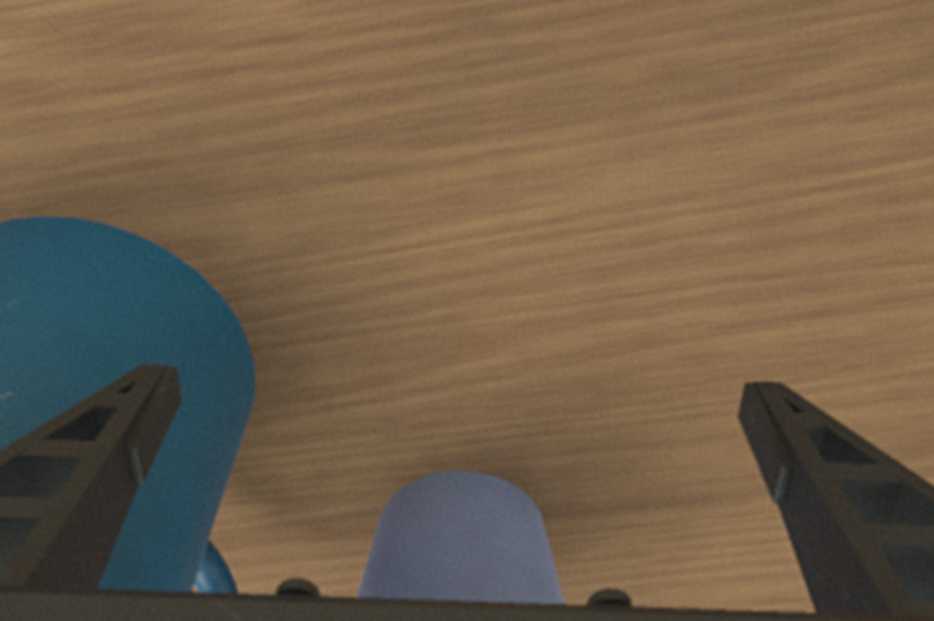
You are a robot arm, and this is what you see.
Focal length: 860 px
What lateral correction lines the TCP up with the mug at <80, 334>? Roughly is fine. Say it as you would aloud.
Left three inches
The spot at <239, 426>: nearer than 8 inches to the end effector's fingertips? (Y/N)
Y
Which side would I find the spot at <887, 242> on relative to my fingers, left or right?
Right
